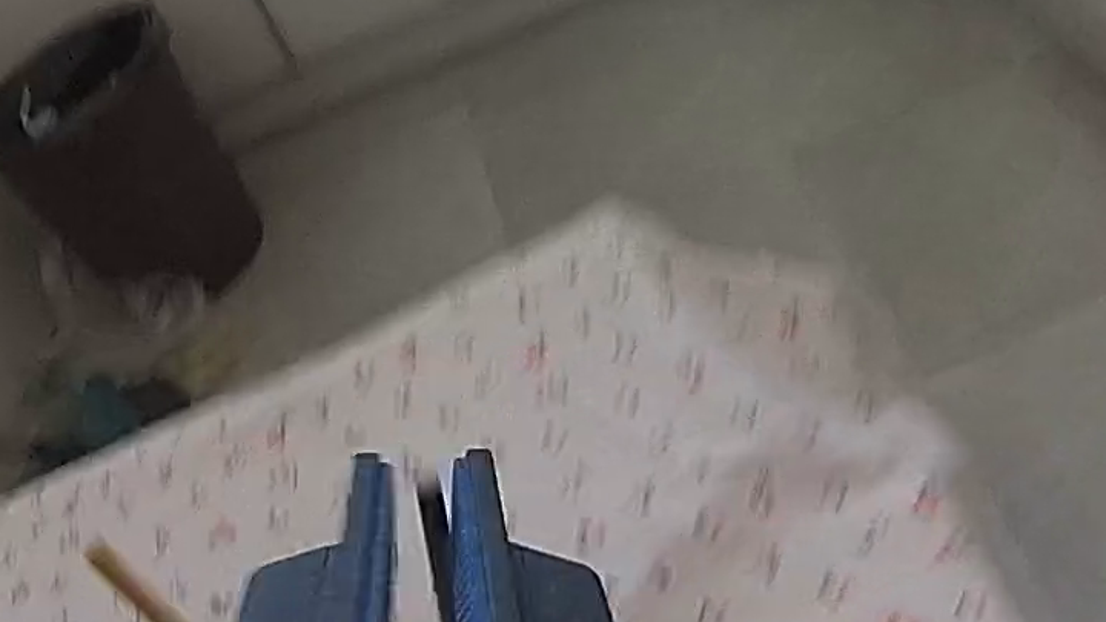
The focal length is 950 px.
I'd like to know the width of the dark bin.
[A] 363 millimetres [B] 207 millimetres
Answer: B
